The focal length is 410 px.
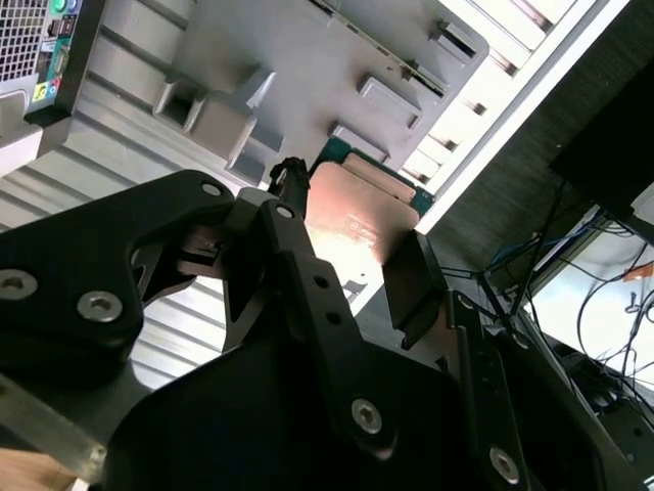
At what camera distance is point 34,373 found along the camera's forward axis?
0.060m

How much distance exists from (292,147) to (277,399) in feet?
1.068

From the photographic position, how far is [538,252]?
1.209 metres

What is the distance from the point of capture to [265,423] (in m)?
0.063

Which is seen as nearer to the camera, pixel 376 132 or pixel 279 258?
pixel 279 258

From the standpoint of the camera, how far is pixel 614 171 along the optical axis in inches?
41.19

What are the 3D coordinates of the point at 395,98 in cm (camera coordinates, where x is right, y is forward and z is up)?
(5.9, 33.9, 12.0)

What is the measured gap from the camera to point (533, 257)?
120.9 centimetres

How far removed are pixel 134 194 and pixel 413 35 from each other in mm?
303

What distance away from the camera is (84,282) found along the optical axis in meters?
0.067

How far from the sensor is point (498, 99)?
35.7cm

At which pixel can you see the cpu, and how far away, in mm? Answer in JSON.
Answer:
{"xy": [353, 230], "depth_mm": 154}

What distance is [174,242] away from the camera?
10.2 centimetres

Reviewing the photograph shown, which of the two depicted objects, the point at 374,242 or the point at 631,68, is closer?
the point at 374,242

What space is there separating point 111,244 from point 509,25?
1.182 feet

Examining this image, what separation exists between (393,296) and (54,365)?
0.359 ft

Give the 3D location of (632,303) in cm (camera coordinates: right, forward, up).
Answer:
(106.3, 138.7, -21.1)

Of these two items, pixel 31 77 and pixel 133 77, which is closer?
pixel 31 77
